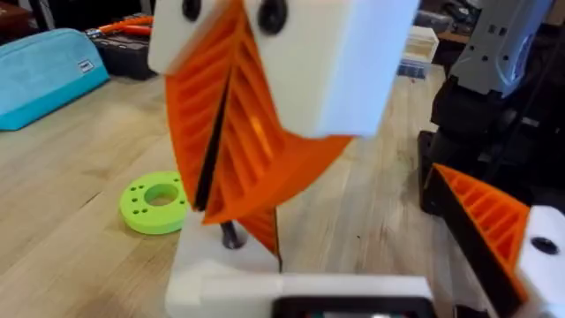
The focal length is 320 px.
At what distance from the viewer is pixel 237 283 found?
0.318 ft

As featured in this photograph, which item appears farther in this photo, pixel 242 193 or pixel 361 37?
pixel 242 193

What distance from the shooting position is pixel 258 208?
120mm

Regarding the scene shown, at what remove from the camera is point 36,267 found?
30.9cm

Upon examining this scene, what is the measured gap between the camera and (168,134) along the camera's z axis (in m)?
0.511

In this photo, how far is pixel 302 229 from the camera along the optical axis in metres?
0.376

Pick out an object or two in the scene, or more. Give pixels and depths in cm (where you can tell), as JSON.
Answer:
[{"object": "white block", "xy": [221, 270]}, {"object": "green disc", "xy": [159, 202], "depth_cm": 38.6}, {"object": "screw", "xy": [231, 234], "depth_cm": 12.3}]

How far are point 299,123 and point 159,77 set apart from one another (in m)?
0.666

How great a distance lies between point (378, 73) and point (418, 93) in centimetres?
70.8

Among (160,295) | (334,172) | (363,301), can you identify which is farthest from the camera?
(334,172)

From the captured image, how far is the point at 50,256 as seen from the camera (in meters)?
0.320

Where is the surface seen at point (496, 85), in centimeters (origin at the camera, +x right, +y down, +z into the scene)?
(23.6, -8.4, 35.0)

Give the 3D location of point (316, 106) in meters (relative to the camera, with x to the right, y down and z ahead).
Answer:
(0.010, -0.015, 0.087)

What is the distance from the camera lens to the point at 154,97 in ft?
1.988

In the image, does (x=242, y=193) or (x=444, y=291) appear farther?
(x=444, y=291)

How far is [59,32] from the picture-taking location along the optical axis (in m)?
0.563

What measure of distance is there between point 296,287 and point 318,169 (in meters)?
0.042

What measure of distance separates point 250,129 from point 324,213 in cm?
30.0
